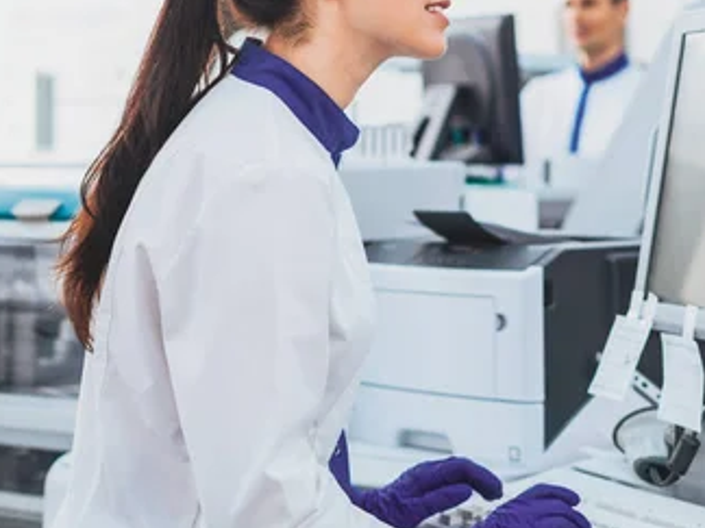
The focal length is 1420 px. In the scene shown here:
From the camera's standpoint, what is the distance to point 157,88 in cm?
122

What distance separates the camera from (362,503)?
4.39 ft

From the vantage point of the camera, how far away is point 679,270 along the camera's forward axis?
4.48ft

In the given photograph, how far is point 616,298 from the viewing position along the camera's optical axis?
1.71 m

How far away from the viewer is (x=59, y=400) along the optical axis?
6.50 feet

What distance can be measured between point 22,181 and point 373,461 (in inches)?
32.1

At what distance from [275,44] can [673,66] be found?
0.44 metres

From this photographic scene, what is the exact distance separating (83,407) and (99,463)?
0.07 metres

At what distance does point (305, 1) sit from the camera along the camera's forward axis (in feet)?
3.96

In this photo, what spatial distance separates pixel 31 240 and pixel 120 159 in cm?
89

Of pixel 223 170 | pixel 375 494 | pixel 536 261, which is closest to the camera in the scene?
pixel 223 170

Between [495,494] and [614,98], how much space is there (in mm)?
2977

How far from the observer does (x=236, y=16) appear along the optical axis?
1.25 meters

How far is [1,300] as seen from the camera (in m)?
2.10

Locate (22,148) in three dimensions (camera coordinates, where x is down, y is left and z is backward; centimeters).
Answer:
(-62, 176, -769)

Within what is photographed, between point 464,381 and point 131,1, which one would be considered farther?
point 131,1

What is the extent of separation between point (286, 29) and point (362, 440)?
705mm

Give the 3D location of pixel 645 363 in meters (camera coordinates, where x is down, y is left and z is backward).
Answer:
(0.12, -0.36, -1.72)

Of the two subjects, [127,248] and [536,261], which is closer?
[127,248]

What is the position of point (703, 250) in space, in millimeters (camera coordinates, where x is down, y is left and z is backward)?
(-12, -334, -1334)

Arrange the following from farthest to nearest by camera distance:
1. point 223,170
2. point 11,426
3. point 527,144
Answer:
point 527,144, point 11,426, point 223,170

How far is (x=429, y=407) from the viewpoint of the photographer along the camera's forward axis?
5.54 feet

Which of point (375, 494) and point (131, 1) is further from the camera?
point (131, 1)
